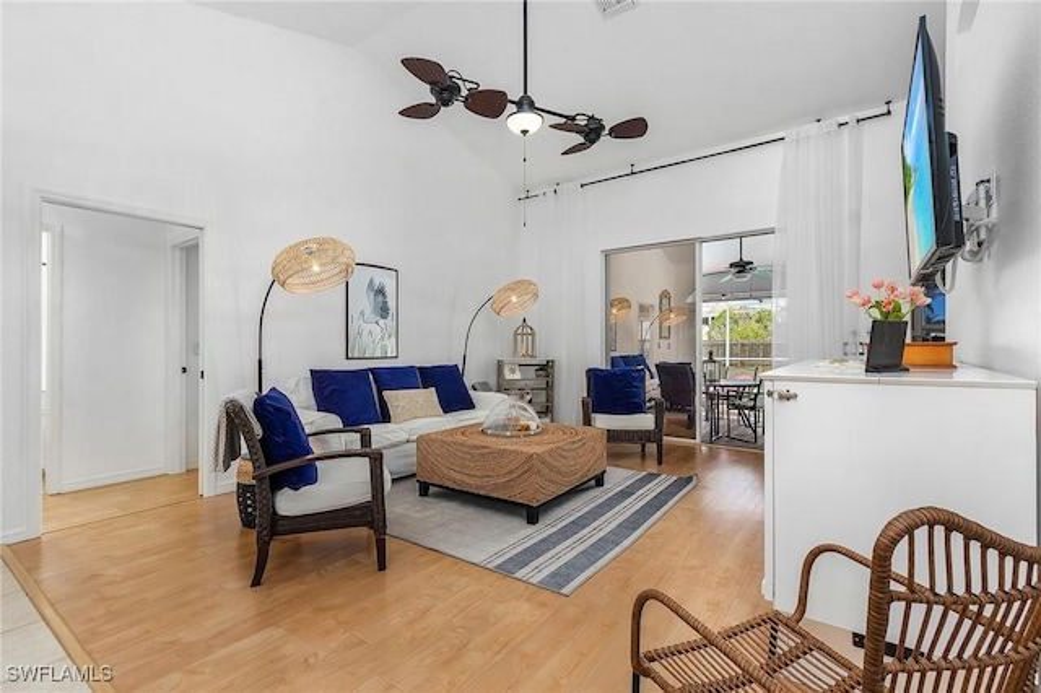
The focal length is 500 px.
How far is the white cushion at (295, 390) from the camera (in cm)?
414.5
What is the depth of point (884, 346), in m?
1.754
